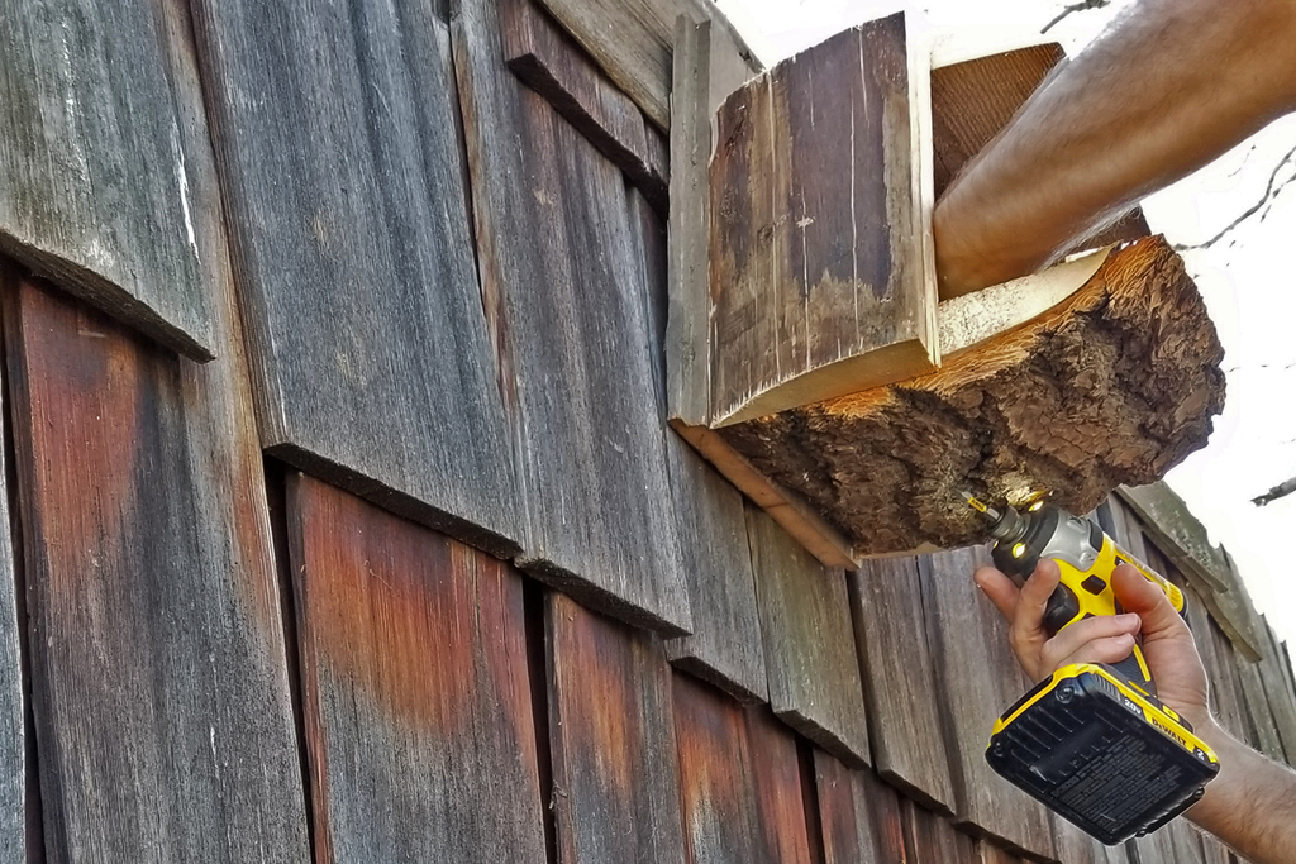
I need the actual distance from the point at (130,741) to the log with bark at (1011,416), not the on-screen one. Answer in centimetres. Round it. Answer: 60 cm
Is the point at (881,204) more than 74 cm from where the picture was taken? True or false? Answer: true
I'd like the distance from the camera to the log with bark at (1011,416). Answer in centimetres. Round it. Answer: 132 cm
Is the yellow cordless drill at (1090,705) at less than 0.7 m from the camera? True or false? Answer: false
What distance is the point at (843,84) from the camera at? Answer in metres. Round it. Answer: 1.31 m
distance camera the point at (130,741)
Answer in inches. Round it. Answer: 35 in
